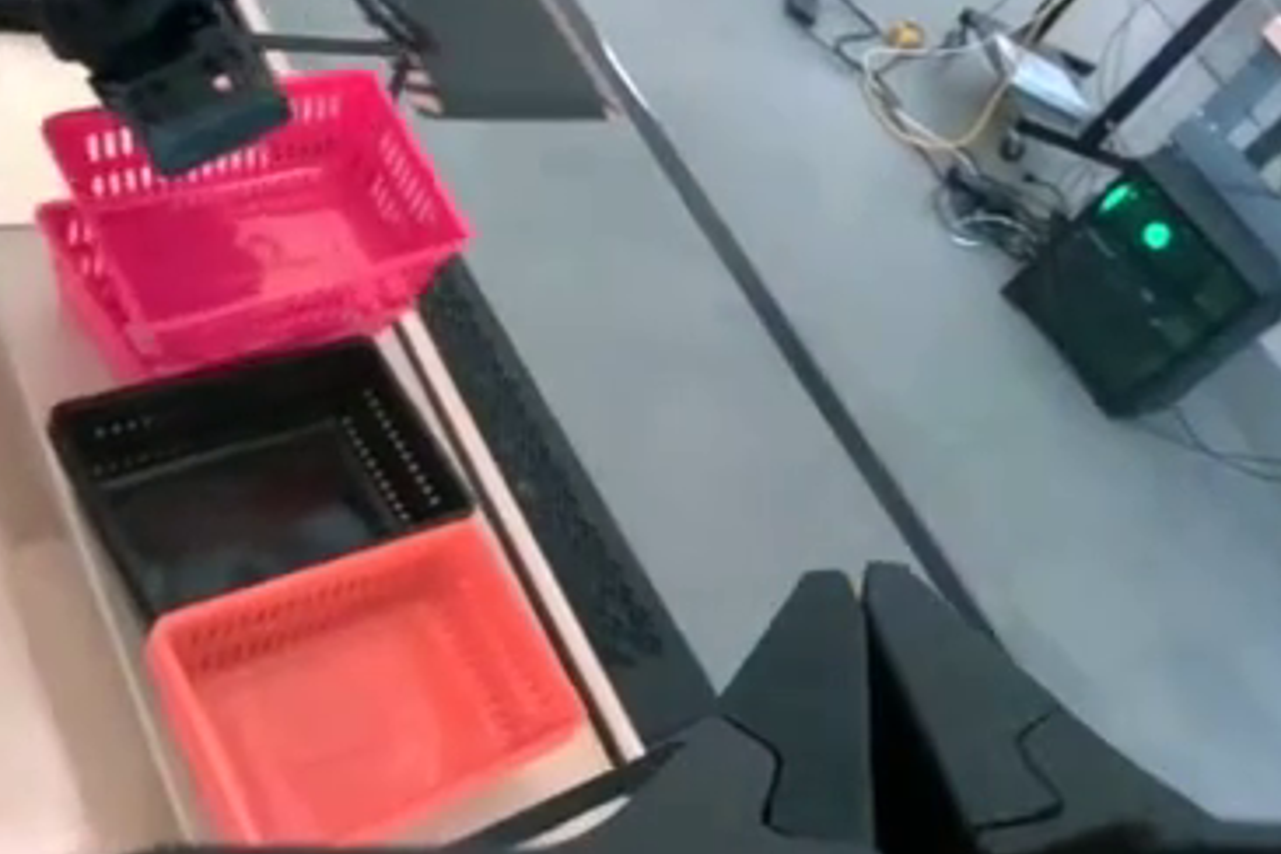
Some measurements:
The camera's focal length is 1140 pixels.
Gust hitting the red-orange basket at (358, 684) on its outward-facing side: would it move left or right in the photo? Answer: Right.
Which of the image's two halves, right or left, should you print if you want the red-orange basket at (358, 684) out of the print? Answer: Right.
